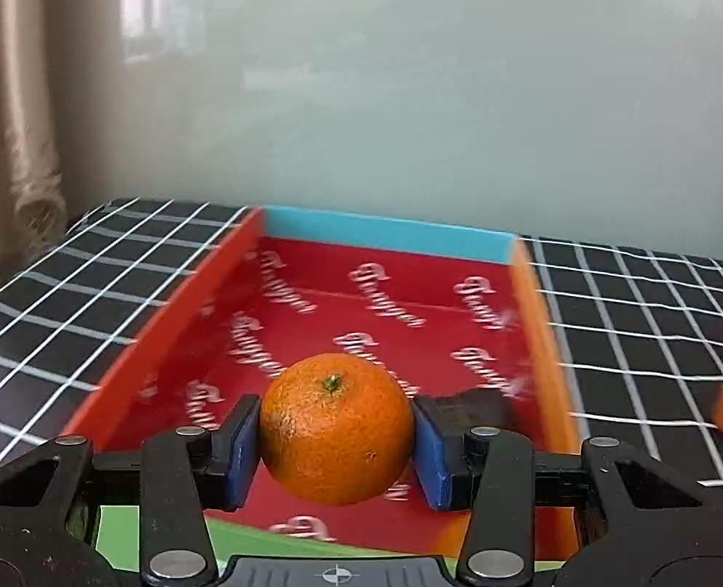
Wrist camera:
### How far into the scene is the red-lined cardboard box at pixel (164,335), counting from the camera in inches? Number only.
8.9

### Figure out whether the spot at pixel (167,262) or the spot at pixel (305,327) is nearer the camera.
spot at pixel (305,327)

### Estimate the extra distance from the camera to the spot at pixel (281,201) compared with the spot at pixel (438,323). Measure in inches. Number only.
8.4

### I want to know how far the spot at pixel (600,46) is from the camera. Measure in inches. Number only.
17.0

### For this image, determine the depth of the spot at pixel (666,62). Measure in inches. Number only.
16.7

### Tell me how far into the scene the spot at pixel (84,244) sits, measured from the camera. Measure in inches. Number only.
16.3

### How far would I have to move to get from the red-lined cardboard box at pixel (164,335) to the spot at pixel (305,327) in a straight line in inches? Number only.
4.5

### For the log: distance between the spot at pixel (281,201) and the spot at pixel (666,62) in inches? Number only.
16.4

